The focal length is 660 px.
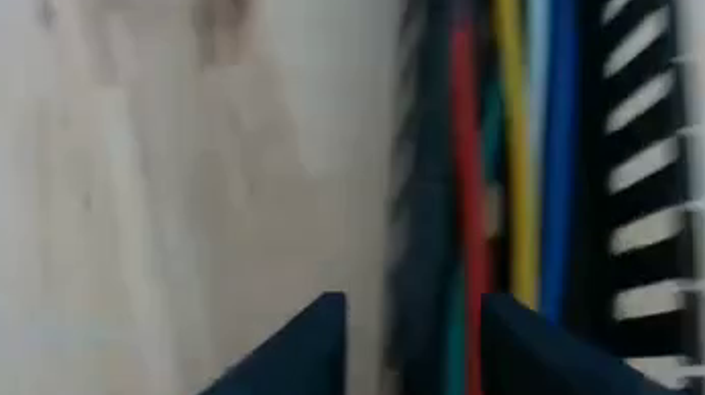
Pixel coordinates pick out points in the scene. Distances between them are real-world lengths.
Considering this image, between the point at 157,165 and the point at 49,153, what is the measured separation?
0.025 meters

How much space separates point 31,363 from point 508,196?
0.108 metres

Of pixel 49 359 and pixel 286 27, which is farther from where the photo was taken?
pixel 286 27

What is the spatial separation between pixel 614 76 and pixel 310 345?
0.373ft

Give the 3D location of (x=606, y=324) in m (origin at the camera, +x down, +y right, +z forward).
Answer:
(0.028, 0.055, 0.143)

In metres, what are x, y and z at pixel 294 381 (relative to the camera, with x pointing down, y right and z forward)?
(0.020, -0.006, 0.071)

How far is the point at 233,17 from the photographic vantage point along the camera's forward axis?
166 millimetres

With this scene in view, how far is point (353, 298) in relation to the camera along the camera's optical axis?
149mm

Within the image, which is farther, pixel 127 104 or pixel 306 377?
pixel 127 104

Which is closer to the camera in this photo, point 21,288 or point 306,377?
point 306,377

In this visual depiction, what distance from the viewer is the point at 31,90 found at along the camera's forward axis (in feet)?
0.511

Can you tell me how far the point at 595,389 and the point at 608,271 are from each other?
8.1cm

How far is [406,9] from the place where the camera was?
17.1cm

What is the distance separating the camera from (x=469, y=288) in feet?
0.443

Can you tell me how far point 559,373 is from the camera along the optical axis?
0.074m

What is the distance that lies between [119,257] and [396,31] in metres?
0.087

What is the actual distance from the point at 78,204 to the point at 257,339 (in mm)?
51

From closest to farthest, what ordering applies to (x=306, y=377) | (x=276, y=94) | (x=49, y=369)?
(x=306, y=377), (x=49, y=369), (x=276, y=94)

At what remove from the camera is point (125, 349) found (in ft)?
0.464

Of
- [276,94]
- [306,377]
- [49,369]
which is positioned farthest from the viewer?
[276,94]

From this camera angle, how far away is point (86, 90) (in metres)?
0.157

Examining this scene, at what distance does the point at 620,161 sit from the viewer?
6.01 inches

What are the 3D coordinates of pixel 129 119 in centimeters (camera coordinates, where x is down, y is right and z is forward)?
(-1.8, -5.2, 15.6)
